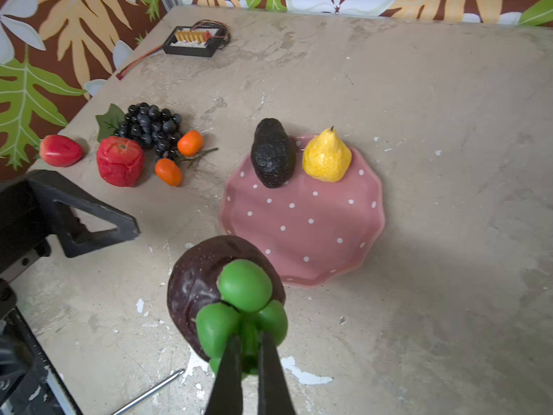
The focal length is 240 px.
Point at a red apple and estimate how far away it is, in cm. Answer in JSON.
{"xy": [61, 151], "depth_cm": 46.6}
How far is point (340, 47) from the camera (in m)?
0.414
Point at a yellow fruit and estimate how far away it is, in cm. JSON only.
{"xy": [326, 159], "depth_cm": 27.4}
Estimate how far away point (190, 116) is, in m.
0.450
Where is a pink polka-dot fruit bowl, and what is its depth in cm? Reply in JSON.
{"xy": [314, 224], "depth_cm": 29.2}
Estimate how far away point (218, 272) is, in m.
0.109
